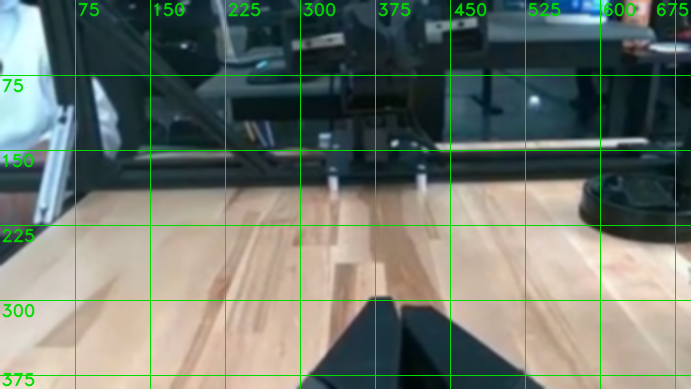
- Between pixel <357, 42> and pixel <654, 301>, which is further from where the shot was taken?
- Pixel <357, 42>
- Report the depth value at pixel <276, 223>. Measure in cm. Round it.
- About 65 centimetres
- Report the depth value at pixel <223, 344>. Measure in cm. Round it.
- About 43 centimetres
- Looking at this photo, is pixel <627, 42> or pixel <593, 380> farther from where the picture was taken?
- Pixel <627, 42>
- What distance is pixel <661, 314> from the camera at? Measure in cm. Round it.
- About 45 centimetres
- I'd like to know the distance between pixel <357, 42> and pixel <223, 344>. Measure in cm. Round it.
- About 29 centimetres
